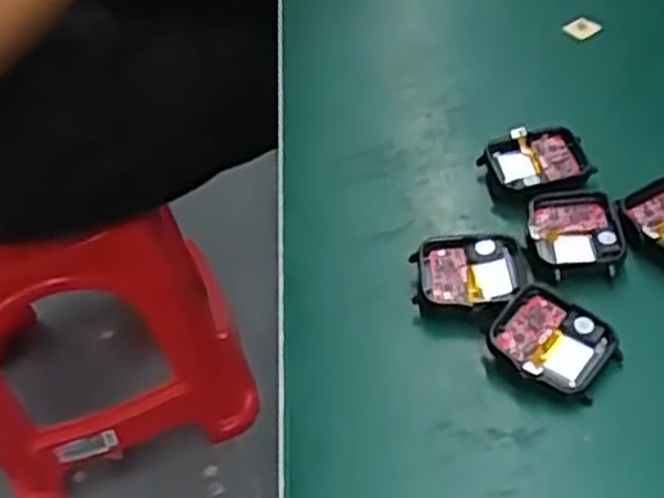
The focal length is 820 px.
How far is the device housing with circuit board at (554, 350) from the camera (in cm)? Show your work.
Endpoints: (512, 298), (620, 361)
Physical size ~ 4.8 cm
Size in pixels = sqrt((620 - 512)**2 + (361 - 298)**2) = 125 px
Depth = focal length * physical size / size in pixels = 820 * 4.8 / 125 = 31.5 cm
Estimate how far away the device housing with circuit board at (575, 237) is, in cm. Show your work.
Endpoints: (525, 237), (625, 237)
Physical size ~ 4.2 cm
Size in pixels = 625 - 525 = 100 px
Depth = focal length * physical size / size in pixels = 820 * 4.2 / 100 = 34.4 cm
